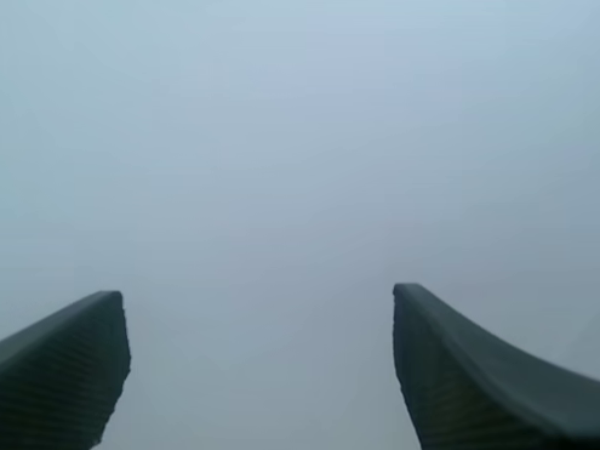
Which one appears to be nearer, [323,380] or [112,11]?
[112,11]

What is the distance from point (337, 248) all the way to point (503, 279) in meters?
0.159

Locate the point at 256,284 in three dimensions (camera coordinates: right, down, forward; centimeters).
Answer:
(-3.6, 5.0, 40.3)

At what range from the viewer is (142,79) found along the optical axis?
37.5cm

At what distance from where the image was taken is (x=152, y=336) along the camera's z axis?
403 millimetres

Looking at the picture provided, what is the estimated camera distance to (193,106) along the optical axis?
37.6cm

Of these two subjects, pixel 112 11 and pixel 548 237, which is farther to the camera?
pixel 548 237

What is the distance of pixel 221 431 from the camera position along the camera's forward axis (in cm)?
42.9

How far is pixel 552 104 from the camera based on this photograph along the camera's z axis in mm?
397

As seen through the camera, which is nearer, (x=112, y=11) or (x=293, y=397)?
(x=112, y=11)

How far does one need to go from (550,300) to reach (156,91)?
1.303ft

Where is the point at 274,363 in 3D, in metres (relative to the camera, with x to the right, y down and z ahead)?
(-0.022, 0.121, 0.420)

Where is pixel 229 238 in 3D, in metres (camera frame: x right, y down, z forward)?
(-0.057, 0.011, 0.391)

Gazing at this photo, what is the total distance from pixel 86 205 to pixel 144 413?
0.604 ft

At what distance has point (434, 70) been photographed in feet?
1.252

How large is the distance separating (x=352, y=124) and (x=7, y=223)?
29.2 centimetres

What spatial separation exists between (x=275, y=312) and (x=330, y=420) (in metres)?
0.117

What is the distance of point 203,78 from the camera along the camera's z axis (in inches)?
14.72

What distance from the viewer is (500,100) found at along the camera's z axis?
0.391 m

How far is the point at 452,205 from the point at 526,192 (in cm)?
7.0

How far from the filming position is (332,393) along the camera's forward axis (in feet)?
1.418
